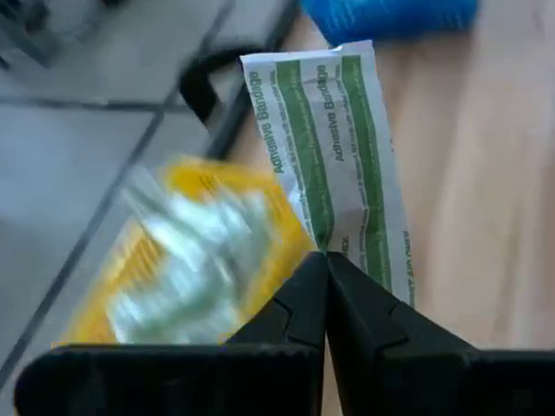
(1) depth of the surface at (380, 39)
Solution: around 342 millimetres
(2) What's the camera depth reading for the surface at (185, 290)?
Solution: around 226 millimetres
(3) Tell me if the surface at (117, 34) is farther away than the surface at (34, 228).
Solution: yes
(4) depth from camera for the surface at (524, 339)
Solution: around 187 millimetres
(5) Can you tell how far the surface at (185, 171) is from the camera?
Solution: around 273 millimetres
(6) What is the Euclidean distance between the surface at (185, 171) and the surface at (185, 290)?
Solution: around 90 millimetres
